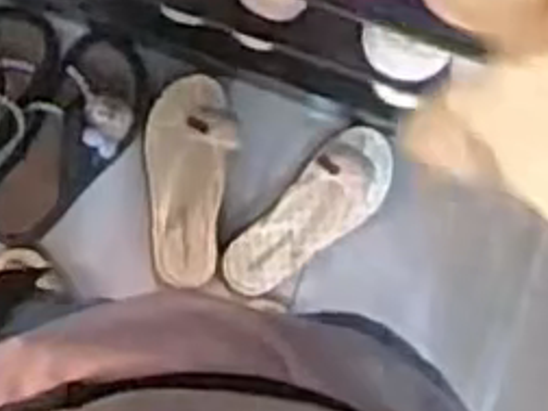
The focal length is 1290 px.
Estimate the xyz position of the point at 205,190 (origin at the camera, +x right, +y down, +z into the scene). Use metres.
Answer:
(-0.081, -0.018, 1.514)

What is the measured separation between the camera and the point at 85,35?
1.51 meters

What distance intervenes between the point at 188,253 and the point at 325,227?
6.61 inches

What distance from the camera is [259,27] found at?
1.22 metres

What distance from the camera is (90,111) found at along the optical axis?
1.45 metres

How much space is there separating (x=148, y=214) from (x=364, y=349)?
3.233ft

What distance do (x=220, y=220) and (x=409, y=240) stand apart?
0.765 ft

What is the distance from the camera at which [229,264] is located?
1.54 meters

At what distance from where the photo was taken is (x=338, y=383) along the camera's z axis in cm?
54.5

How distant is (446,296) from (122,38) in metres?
0.50

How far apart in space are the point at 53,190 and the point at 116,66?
167 millimetres

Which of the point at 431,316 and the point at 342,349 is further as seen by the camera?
the point at 431,316

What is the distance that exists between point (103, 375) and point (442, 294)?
109.8 centimetres

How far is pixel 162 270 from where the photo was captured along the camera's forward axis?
152.9 centimetres

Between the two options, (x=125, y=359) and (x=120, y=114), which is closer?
(x=125, y=359)

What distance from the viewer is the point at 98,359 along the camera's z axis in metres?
0.53

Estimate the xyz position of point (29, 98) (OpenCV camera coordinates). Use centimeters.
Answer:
(-28.8, -12.5, 150.5)

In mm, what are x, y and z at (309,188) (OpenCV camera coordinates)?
(43, -21, 1547)

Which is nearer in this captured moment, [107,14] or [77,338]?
[77,338]

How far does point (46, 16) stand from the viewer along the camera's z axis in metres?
1.50

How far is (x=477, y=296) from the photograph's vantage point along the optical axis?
5.159ft
